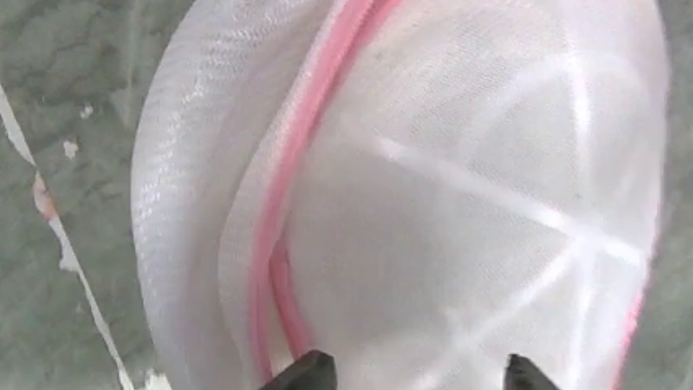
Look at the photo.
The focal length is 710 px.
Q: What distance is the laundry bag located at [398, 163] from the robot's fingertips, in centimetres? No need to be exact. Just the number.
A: 4
